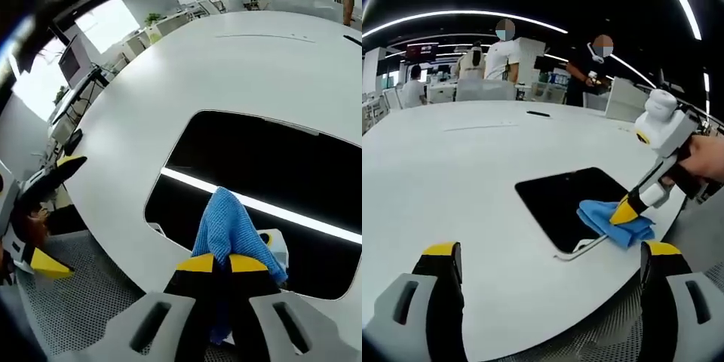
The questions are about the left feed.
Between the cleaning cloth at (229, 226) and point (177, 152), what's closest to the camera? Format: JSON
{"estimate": "cleaning cloth at (229, 226)"}
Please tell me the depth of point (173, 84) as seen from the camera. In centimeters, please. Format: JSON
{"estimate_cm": 27.1}
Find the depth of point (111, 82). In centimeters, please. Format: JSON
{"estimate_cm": 59.4}
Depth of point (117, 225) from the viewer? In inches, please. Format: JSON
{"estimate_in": 8.0}
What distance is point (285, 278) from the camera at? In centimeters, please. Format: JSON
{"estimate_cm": 8.8}
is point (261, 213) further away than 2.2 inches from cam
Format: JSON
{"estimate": true}
